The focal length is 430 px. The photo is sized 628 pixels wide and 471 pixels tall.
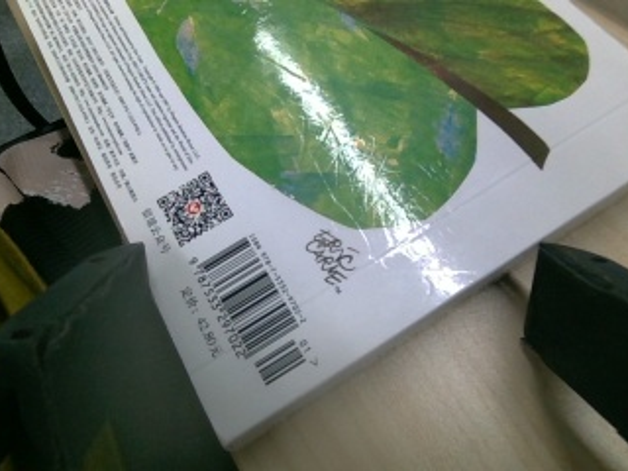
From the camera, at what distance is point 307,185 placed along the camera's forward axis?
0.109m

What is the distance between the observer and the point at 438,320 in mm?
99

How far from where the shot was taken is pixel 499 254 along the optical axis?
95mm

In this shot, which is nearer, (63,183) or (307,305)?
(307,305)

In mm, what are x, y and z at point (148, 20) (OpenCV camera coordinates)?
(-56, -72, 140)

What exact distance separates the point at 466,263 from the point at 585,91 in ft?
0.219

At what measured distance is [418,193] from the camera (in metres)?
0.113

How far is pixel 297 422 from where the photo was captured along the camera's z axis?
0.102 m

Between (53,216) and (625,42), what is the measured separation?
24.1 centimetres

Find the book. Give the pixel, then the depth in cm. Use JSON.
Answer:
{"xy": [326, 118], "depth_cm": 11.3}

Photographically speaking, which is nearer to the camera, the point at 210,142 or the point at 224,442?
the point at 224,442

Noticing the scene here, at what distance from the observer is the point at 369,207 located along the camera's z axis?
0.372ft

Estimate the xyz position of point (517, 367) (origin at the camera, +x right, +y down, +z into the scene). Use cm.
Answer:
(4.4, 2.9, 9.4)

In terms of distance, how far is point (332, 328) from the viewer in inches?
4.01

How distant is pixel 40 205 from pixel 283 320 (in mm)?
172

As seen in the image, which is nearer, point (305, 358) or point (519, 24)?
point (305, 358)

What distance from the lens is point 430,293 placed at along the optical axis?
0.100m
